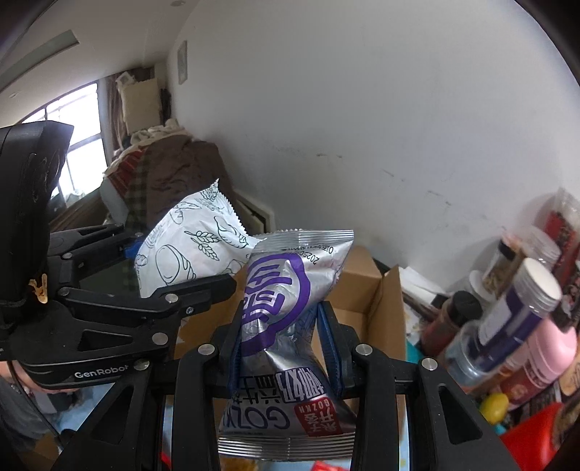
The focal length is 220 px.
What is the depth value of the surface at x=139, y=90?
173 cm
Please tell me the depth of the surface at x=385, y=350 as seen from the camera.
20 cm
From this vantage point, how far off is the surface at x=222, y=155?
110 cm
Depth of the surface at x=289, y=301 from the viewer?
9 cm
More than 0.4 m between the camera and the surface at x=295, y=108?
yes
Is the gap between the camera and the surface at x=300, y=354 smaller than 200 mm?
yes
